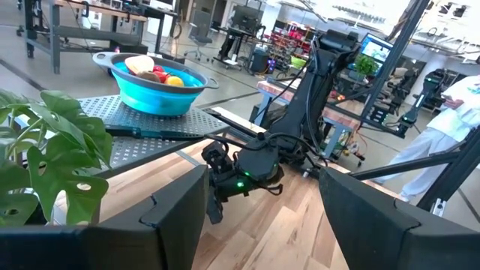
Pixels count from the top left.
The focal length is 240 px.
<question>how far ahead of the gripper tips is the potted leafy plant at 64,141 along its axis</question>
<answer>119 millimeters</answer>
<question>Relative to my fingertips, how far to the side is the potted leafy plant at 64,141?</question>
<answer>182 millimeters left</answer>
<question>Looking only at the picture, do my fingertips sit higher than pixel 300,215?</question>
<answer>yes</answer>
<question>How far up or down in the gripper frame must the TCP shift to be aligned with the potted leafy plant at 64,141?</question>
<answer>28 millimeters down</answer>
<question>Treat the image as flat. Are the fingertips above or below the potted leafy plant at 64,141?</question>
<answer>below</answer>
